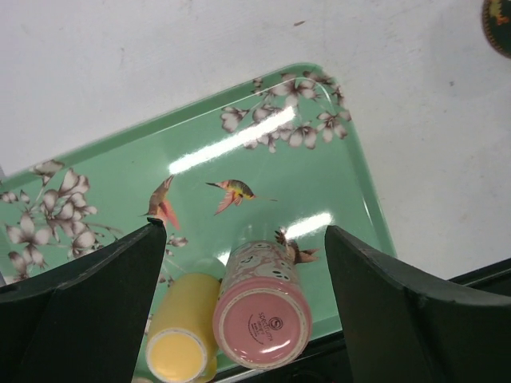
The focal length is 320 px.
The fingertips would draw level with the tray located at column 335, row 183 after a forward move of 0.16 meters.
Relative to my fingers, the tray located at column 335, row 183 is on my right.
